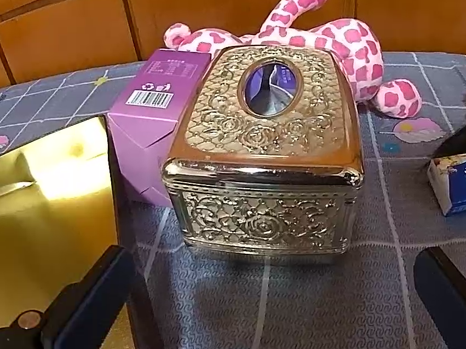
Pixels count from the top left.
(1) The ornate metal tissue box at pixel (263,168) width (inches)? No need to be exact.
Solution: Probably around 4 in.
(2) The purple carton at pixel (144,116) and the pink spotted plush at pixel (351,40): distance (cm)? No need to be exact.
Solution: About 21 cm.
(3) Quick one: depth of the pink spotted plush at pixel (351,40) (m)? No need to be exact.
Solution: It's 0.31 m away.
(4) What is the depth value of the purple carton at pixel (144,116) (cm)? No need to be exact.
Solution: Roughly 23 cm from the viewpoint.
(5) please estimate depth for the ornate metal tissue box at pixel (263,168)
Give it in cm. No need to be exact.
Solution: The ornate metal tissue box at pixel (263,168) sits about 18 cm away.
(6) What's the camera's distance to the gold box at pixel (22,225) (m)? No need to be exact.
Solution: Estimated at 0.28 m.
